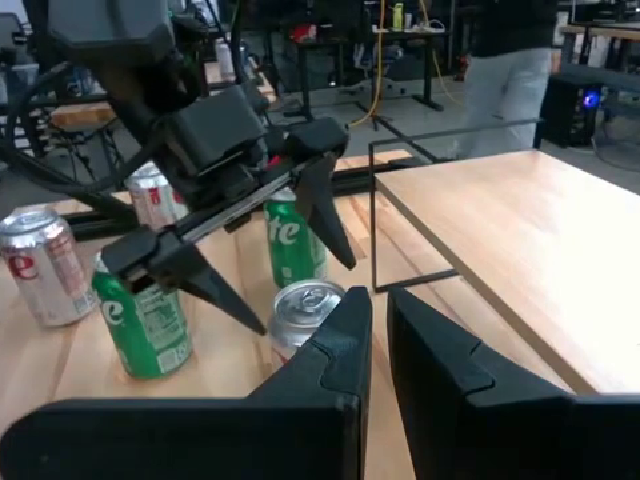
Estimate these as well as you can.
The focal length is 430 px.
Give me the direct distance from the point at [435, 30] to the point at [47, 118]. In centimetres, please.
Approximately 404.1 cm.
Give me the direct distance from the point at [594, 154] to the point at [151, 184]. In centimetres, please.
Approximately 344.2 cm.
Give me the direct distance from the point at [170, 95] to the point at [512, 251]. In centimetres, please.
Approximately 25.5 cm.
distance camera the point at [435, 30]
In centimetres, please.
Approximately 455.3 cm.
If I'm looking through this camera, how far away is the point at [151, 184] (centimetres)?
Approximately 56.9 cm.
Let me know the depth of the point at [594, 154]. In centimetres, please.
Approximately 309.5 cm.
